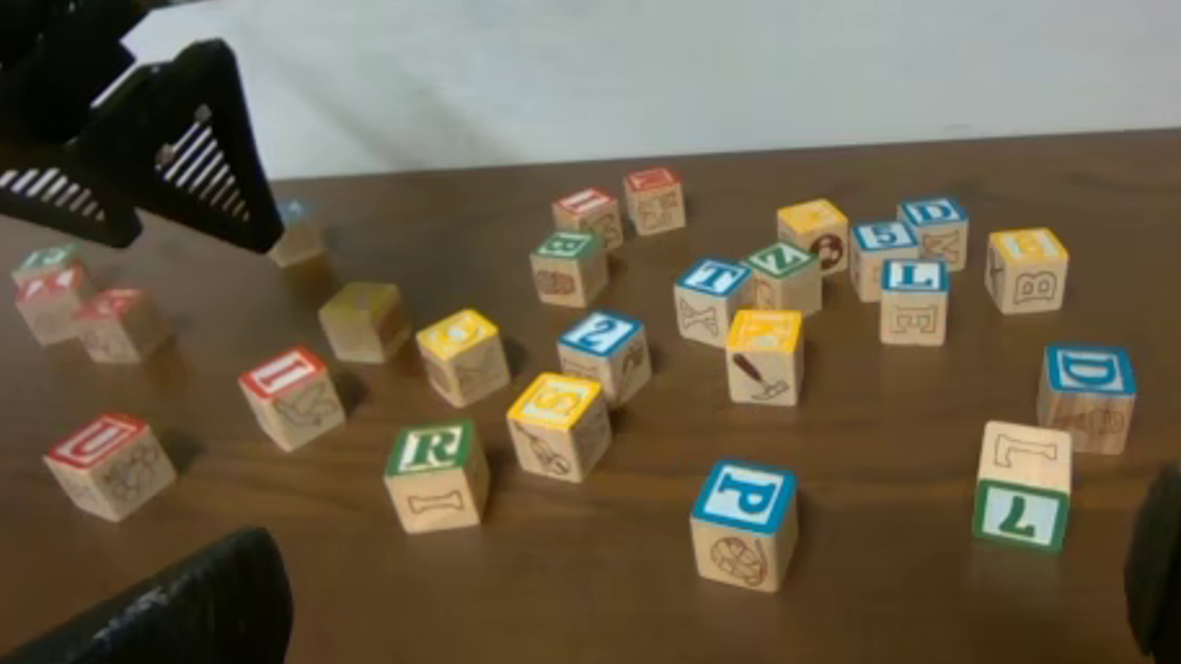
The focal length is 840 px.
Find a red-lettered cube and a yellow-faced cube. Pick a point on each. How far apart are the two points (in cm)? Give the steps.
Red-lettered cube: pixel (109, 466), depth ≈ 33.9 cm
Yellow-faced cube: pixel (559, 414), depth ≈ 33.2 cm
Difference across the image ≈ 18.7 cm
Depth difference = 33.9 - 33.2 = 0.7 cm
Straight-line distance = sqrt(difference across the image^2 + depth difference^2) = sqrt(18.7^2 + 0.7^2) = 18.7 cm
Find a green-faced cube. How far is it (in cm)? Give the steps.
Location: (438, 479)
Edge pixels: (429, 428), (445, 527)
Apparent span = sqrt((445 - 429)^2 + (527 - 428)^2) = 100 px
Real span ≈ 3.9 cm
Depth = focal length * real span / apparent span = 840 * 3.9 / 100 = 32.8 cm
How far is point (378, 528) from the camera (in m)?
0.332
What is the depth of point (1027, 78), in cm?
57.6
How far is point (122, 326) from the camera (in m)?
0.439
